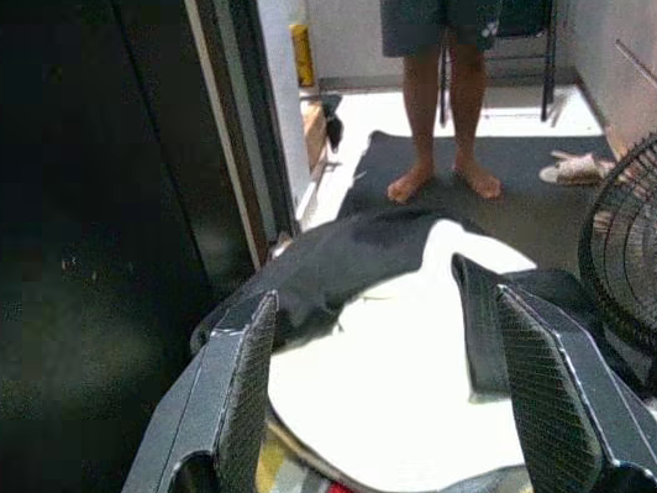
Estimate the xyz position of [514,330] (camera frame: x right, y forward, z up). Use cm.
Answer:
(3.8, 10.4, -1.7)

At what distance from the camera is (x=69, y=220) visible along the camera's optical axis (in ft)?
1.032

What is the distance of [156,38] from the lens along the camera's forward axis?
412mm

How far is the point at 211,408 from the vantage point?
0.075m

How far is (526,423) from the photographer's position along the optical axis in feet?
0.318

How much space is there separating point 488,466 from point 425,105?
1.348m

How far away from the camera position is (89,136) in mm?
332

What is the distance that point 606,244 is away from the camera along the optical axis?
2.089 feet

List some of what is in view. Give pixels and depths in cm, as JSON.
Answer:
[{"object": "white shirt", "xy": [387, 379], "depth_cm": 38.1}]

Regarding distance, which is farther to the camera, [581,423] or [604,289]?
[604,289]

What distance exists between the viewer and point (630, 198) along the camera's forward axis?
61.4 centimetres

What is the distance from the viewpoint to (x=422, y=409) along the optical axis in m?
0.352

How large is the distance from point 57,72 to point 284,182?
1.032 meters

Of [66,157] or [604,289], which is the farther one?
[604,289]

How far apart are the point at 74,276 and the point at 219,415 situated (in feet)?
0.937

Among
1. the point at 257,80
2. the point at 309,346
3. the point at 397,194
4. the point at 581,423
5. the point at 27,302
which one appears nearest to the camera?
the point at 581,423

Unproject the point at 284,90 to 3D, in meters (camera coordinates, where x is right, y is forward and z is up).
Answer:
(-0.114, 1.306, 0.402)

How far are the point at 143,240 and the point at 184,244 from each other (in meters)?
0.063
